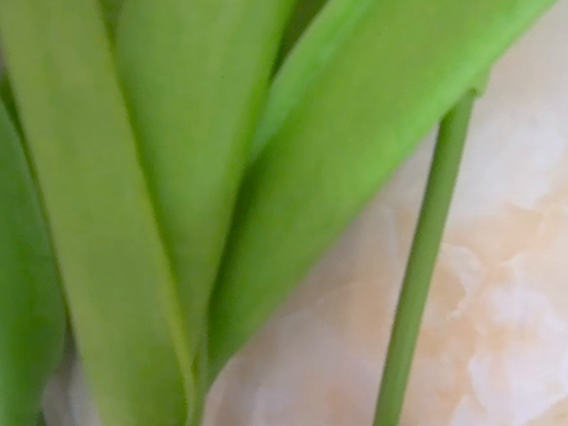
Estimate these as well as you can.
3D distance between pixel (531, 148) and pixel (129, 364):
8.0 cm.
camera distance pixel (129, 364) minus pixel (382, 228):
-2.4 cm.
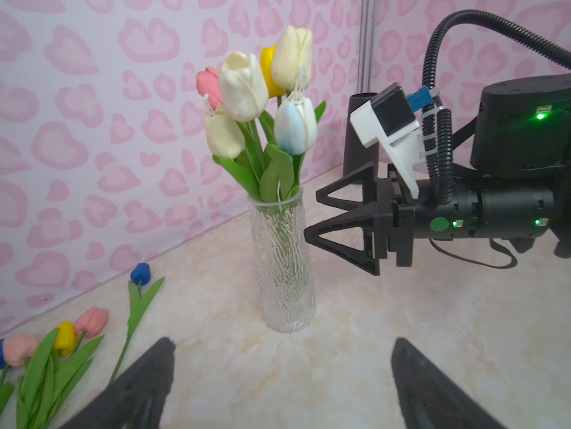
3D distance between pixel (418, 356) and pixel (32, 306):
64.0 cm.
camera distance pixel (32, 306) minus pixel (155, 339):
7.3 cm.
